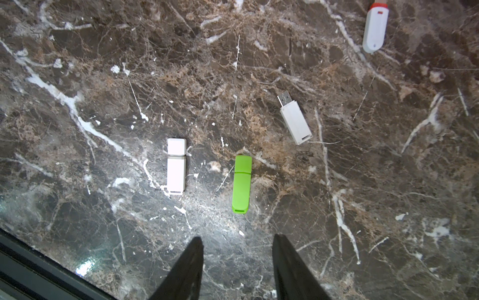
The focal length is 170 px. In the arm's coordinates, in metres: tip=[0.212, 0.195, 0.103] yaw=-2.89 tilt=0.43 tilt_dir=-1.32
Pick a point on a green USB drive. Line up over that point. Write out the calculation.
Green USB drive: pixel (242, 182)
Spot straight below the gripper: (239, 196)
Error right in the picture ~ 0.003 m
Error up in the picture ~ 0.015 m
Picture right, in the arm's axes = (cos(yaw), sin(yaw)) = (cos(-2.89), sin(-2.89)) = (-0.969, -0.249)
Picture up, in the arm's axes = (-sin(yaw), cos(yaw)) = (0.249, -0.969)
Move = error right * picture right + error up * picture up = 0.003 * (-0.969, -0.249) + 0.015 * (0.249, -0.969) = (0.001, -0.015) m
Goal = tip + move = (0.212, 0.195) + (0.001, -0.015) = (0.213, 0.180) m
Distance to move = sqrt(0.001**2 + (-0.015)**2) = 0.015 m
Lined up before moving (within 0.02 m)? 0.015 < 0.02, so yes
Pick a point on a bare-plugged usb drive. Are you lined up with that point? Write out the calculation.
Bare-plugged usb drive: pixel (292, 114)
Spot straight below the gripper: (239, 196)
Error right in the picture ~ 0.054 m
Error up in the picture ~ 0.083 m
Picture right, in the arm's axes = (cos(yaw), sin(yaw)) = (cos(-2.89), sin(-2.89)) = (-0.969, -0.249)
Picture up, in the arm's axes = (-sin(yaw), cos(yaw)) = (0.249, -0.969)
Move = error right * picture right + error up * picture up = 0.054 * (-0.969, -0.249) + 0.083 * (0.249, -0.969) = (-0.032, -0.094) m
Goal = tip + move = (0.212, 0.195) + (-0.032, -0.094) = (0.180, 0.101) m
Distance to move = sqrt((-0.032)**2 + (-0.094)**2) = 0.099 m
Lined up (within 0.02 m)? 0.099 >= 0.02, so no
